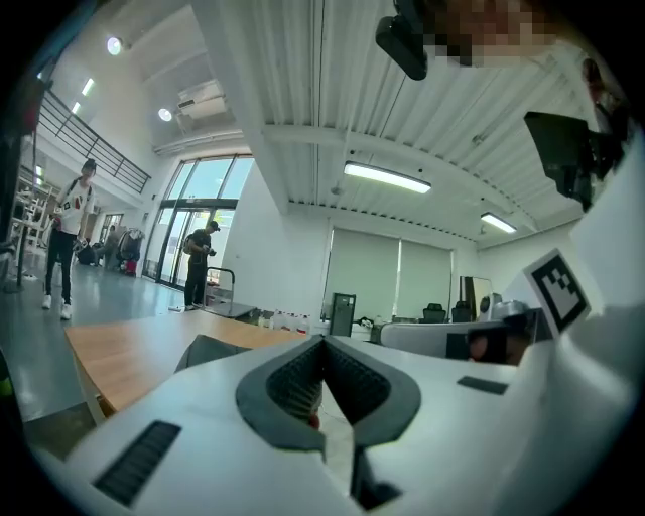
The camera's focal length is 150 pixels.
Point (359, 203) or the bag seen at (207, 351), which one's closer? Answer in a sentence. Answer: The bag seen at (207, 351) is closest.
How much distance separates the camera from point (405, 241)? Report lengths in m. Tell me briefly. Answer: 3.46 m.
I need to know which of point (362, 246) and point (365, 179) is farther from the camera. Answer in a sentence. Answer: The more distant is point (362, 246).
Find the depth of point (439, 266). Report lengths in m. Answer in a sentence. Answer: Its depth is about 3.35 m.
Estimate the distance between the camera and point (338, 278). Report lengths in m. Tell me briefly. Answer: About 3.26 m from the camera.
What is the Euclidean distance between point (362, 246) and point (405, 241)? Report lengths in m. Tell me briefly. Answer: Best guess: 1.16 m.
